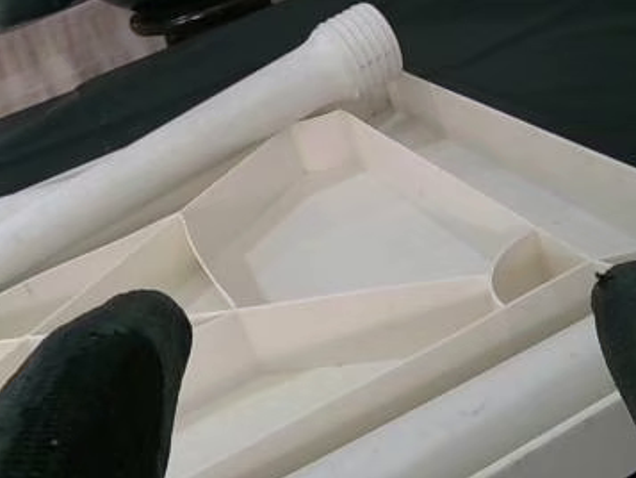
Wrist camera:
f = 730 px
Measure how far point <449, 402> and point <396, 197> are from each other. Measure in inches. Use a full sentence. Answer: From point <449, 402> to point <396, 197> it is 7.2 inches.
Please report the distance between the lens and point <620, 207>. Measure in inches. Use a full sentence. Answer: Point <620, 207> is at a depth of 11.8 inches.
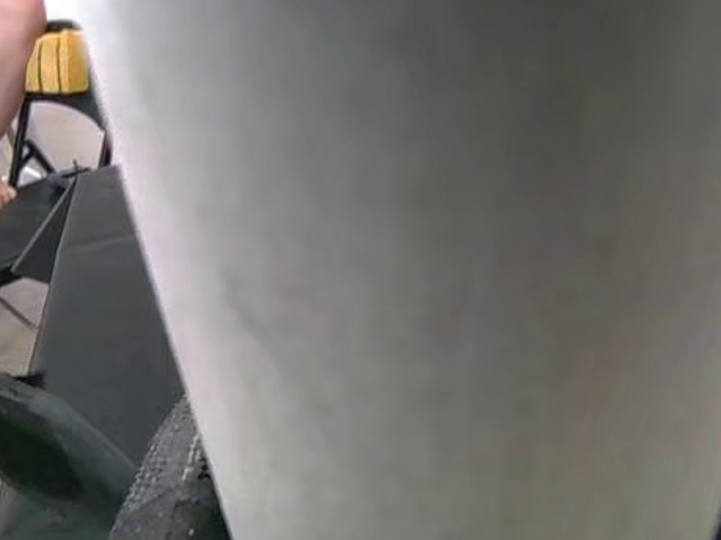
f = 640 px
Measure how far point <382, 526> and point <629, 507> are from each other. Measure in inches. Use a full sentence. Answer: From point <382, 526> to point <629, 507> it is 0.8 inches.
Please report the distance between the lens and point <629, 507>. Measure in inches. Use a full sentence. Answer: Point <629, 507> is at a depth of 2.2 inches.
